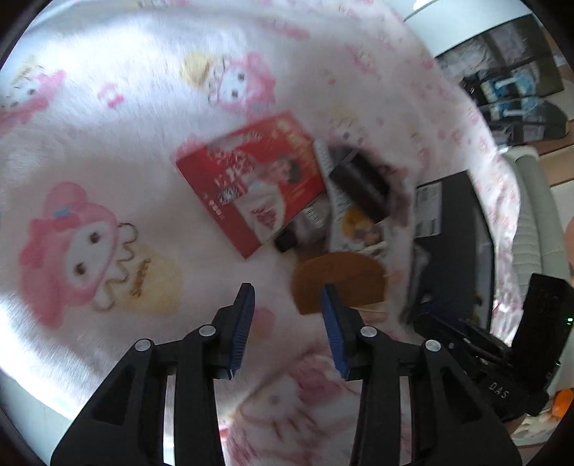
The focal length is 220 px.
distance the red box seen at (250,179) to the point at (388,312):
20.5 centimeters.
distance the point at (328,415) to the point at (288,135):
21.6 centimeters.
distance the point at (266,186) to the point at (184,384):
14.5 centimeters.
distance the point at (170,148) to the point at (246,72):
10.6 centimeters.
